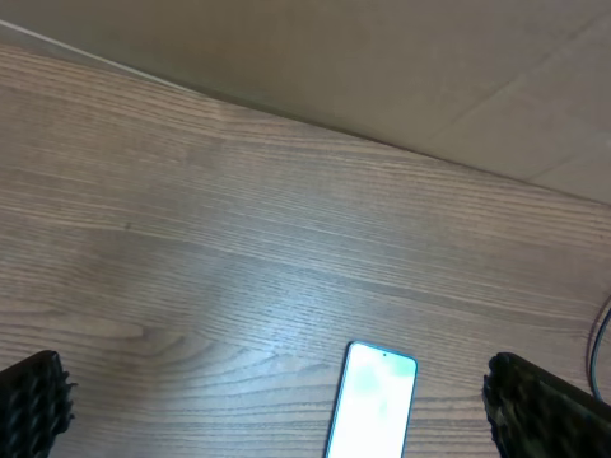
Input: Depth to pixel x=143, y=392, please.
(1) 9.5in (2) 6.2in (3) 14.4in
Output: 3
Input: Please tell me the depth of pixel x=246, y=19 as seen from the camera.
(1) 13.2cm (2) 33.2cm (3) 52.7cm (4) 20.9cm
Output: 2
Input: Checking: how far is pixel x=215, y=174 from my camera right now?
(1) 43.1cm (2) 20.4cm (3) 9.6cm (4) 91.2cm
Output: 1
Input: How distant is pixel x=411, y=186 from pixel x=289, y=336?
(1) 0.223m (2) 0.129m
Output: 1
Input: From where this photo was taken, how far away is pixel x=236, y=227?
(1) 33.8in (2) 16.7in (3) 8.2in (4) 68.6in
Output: 2
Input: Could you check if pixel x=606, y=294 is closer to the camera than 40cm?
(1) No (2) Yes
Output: 1
